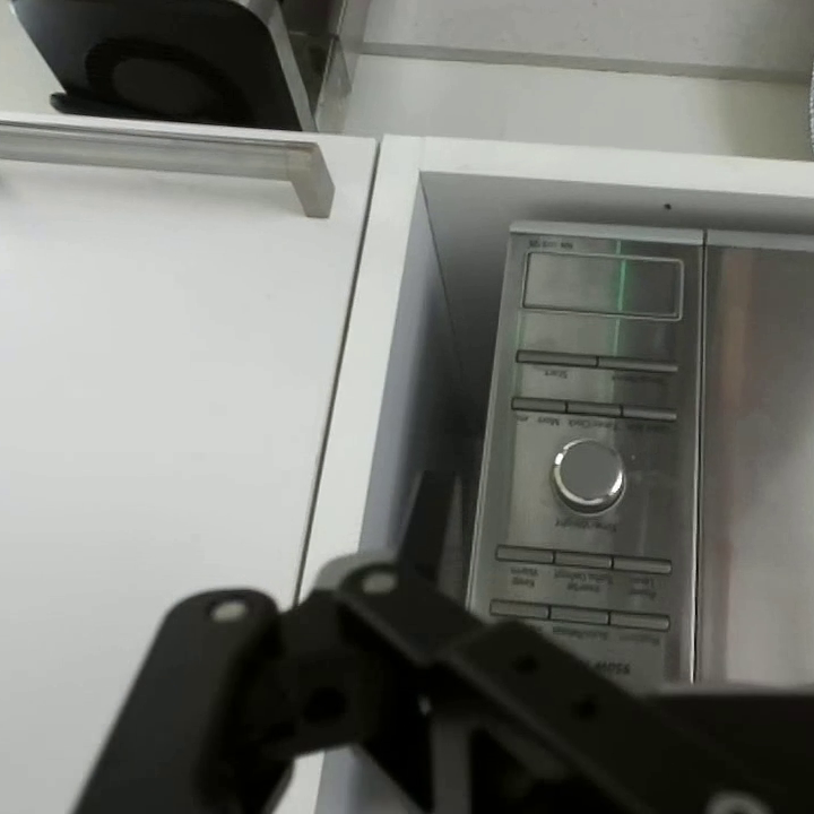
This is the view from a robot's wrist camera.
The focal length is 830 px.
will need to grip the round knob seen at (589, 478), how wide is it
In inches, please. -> That'd be about 1.1 in.
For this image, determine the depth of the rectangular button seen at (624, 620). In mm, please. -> Close to 309 mm.
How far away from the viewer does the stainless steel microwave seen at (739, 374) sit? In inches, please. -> 13.5 in.
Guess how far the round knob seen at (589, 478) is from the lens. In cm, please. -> Estimated at 31.6 cm.
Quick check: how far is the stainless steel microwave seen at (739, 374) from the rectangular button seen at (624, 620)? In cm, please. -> I'd say 11.1 cm.
